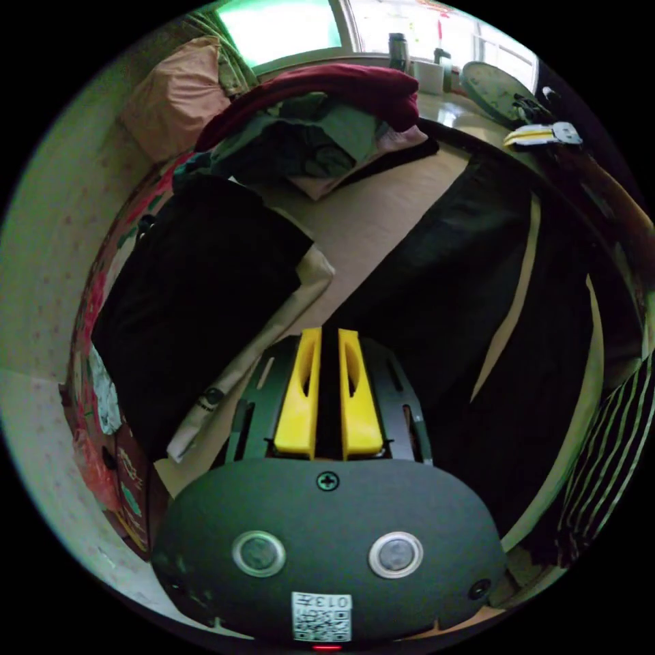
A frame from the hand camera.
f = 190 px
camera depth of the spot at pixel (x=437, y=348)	24.5 cm
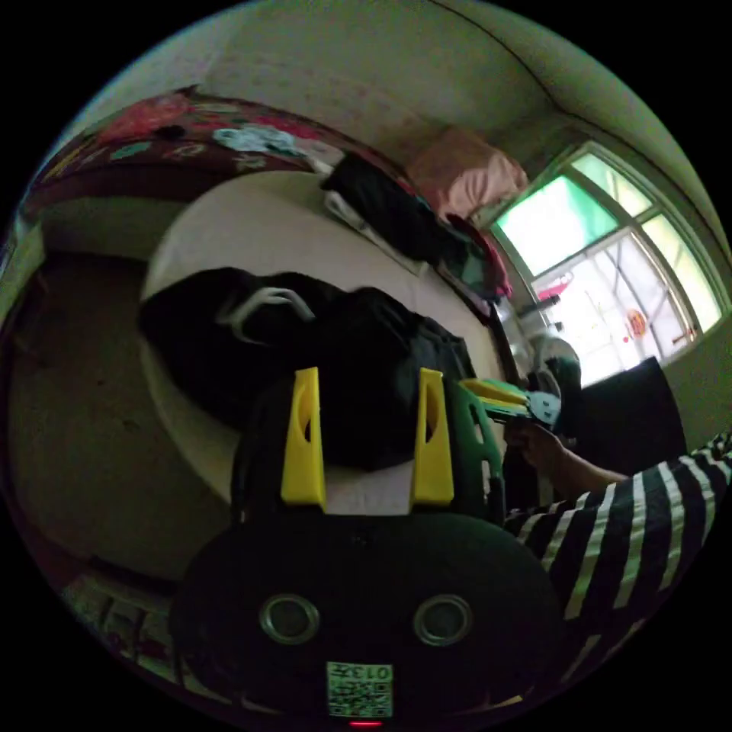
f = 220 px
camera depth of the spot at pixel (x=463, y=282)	91.9 cm
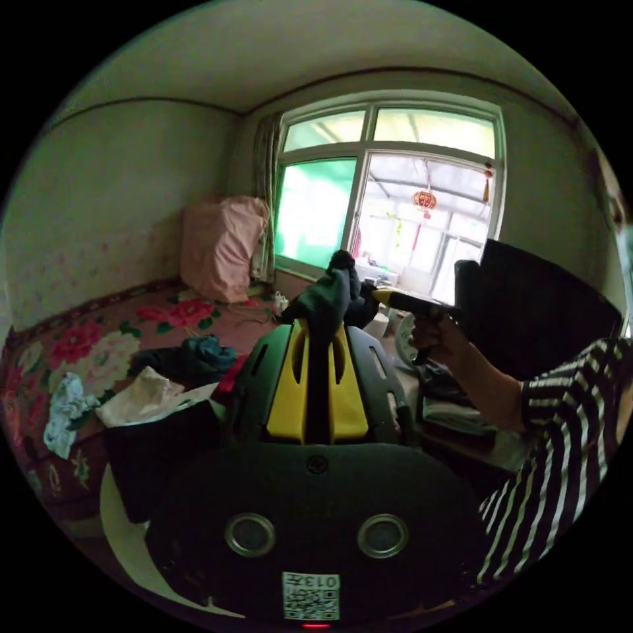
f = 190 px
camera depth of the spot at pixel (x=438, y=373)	64.1 cm
